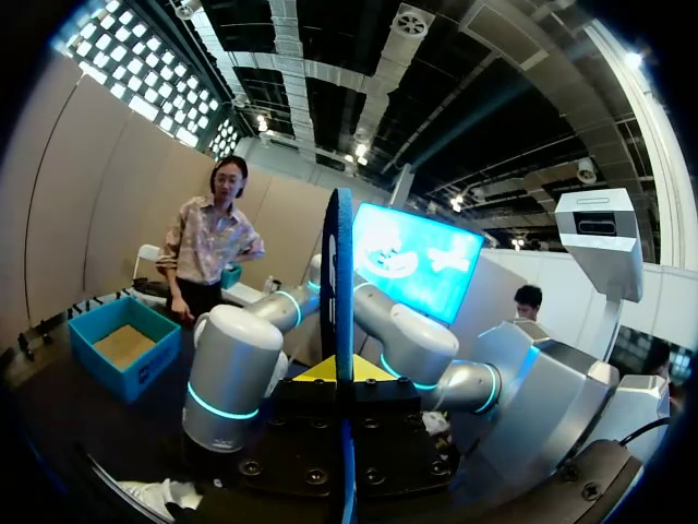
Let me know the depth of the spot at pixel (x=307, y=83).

It's 409.7 cm away.

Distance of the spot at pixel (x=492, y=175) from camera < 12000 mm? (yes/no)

yes

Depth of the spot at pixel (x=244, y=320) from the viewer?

22.8 cm or so.

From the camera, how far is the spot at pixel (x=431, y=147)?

Estimated at 521.7 cm.

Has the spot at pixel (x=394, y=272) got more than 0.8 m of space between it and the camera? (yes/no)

yes

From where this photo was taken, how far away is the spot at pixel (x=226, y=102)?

It's about 553.7 cm away.

